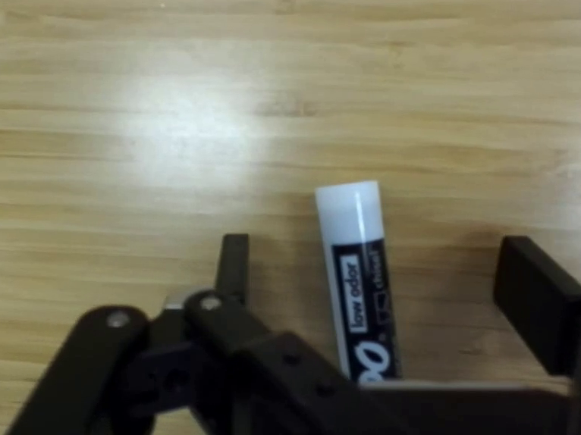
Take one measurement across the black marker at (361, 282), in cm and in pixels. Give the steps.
Physical size ≈ 1.7 cm
Endpoints: (328, 286), (388, 279)
Apparent size = √((388 - 328)² + (286 - 279)²) = 60 px
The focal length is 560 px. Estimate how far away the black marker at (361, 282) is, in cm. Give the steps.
Depth = focal length · physical size / apparent size = 560 · 1.7 / 60 = 15.9 cm
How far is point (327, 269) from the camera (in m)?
0.174
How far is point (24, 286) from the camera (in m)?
0.182
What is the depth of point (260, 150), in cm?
17.4
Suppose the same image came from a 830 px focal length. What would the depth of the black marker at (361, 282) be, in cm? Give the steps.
Depth = focal length · physical size / apparent size = 830 · 1.7 / 60 = 23.5 cm
